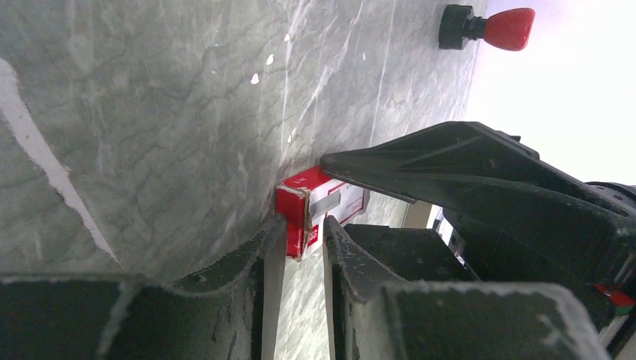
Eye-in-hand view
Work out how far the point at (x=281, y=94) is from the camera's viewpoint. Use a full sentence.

The point at (x=281, y=94) appears at a camera distance of 13.5 centimeters.

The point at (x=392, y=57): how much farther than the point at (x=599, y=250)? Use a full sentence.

Taking the point at (x=599, y=250) as the reference, the point at (x=392, y=57) is farther away by 13.1 centimeters.

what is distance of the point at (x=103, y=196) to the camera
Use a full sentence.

The point at (x=103, y=196) has a depth from the camera of 8.5 centimeters.

